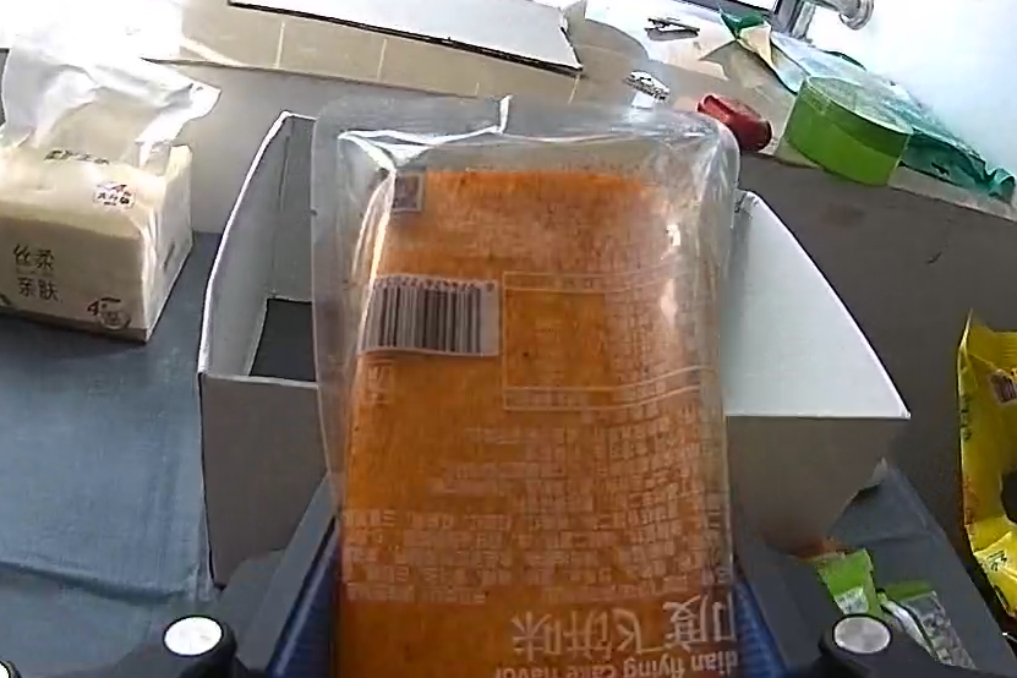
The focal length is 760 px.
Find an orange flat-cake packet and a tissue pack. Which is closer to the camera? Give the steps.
Orange flat-cake packet: pixel (545, 427), depth ≈ 10.3 cm
Tissue pack: pixel (67, 244), depth ≈ 33.0 cm
Depths: 10.3 < 33.0
Closer to the camera: orange flat-cake packet
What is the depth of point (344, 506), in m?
0.098
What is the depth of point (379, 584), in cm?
9.1
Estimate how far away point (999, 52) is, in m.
0.703
